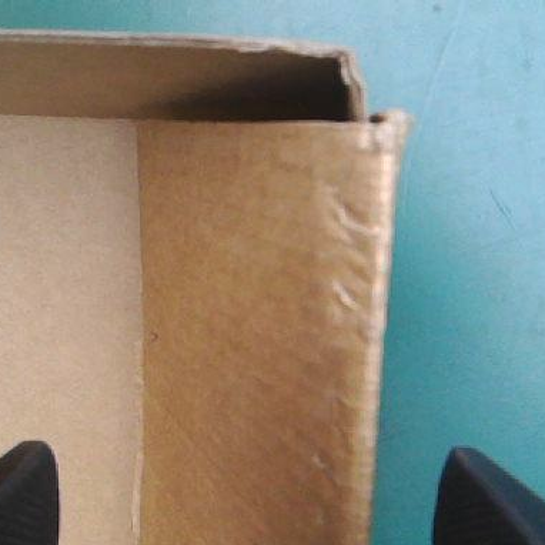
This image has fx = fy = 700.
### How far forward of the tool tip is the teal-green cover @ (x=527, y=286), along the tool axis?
Around 0.082 metres to go.

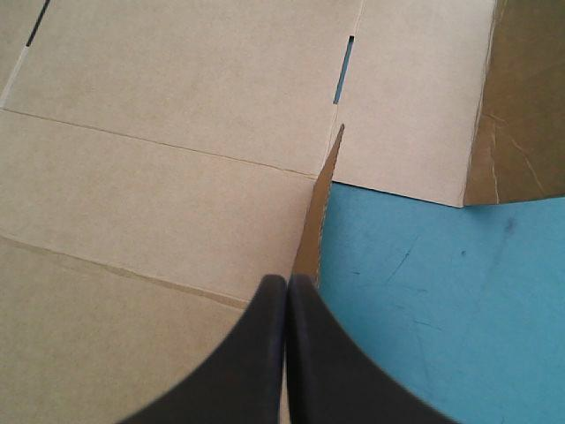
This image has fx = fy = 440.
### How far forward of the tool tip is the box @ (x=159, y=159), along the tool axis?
Around 0.231 metres to go.

